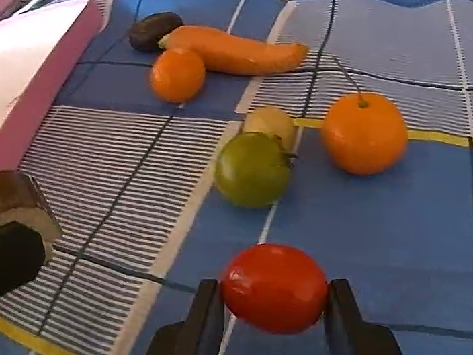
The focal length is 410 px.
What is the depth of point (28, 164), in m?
0.227
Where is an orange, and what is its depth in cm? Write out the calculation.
Position in the image: (365, 134)
Edges: (325, 146), (404, 120)
Apparent size = sqrt((404 - 325)**2 + (146 - 120)**2) = 83 px
True size ~ 3.9 cm
Distance = focal length * true size / apparent size = 410 * 3.9 / 83 = 19.3 cm
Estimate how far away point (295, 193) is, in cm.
19.2
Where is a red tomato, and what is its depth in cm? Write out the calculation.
Position in the image: (272, 286)
Edges: (255, 326), (295, 249)
Apparent size = sqrt((295 - 255)**2 + (326 - 249)**2) = 87 px
True size ~ 2.4 cm
Distance = focal length * true size / apparent size = 410 * 2.4 / 87 = 11.3 cm
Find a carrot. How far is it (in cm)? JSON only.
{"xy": [234, 55], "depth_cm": 25.3}
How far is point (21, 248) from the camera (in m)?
0.103
